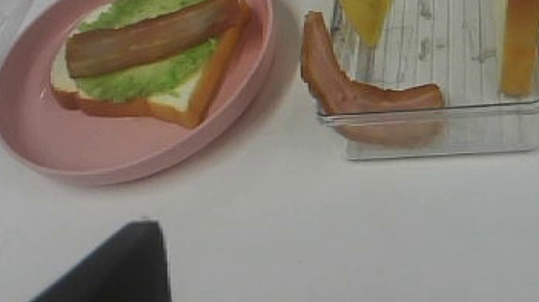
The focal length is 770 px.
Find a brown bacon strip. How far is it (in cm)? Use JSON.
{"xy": [97, 51], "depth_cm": 52.6}
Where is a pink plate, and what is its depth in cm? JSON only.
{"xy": [86, 151], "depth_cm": 50.7}
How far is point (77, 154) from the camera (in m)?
0.51
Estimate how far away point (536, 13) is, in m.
0.43
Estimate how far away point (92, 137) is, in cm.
51.5
